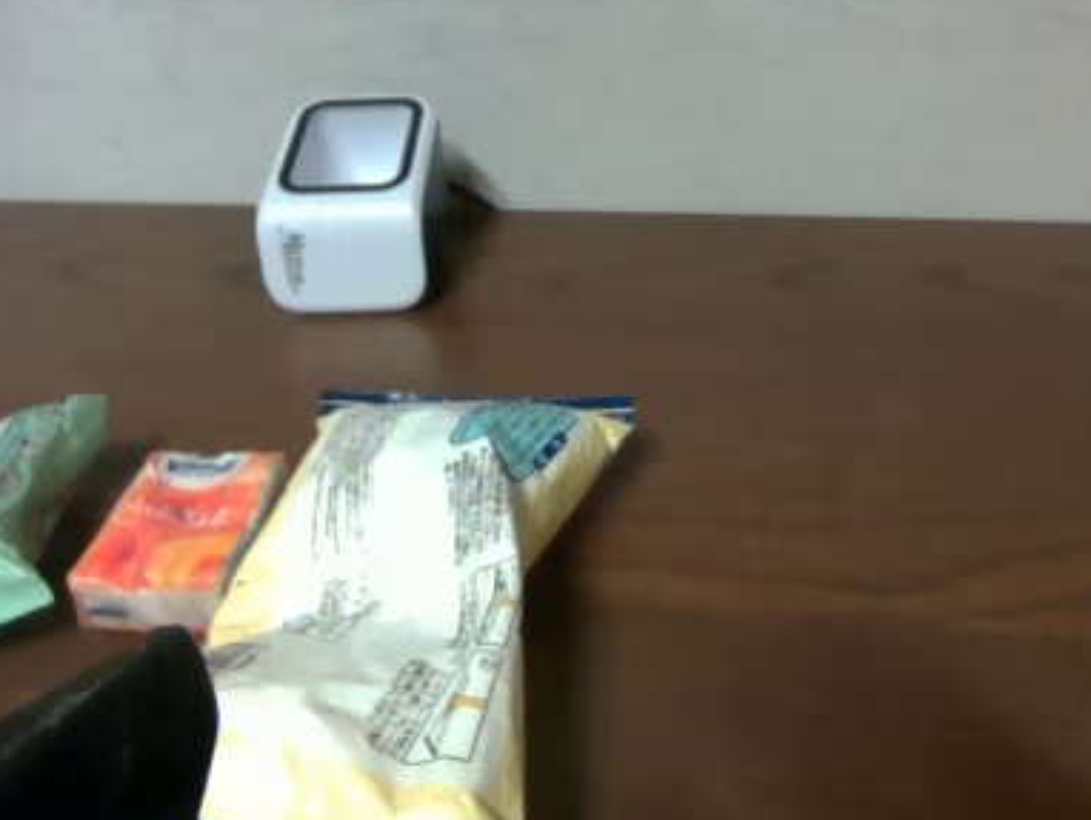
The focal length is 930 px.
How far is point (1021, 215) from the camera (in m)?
0.58
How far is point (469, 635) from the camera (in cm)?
24.5
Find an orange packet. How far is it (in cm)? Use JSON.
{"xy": [147, 575], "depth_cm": 29.8}
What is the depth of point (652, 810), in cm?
25.5
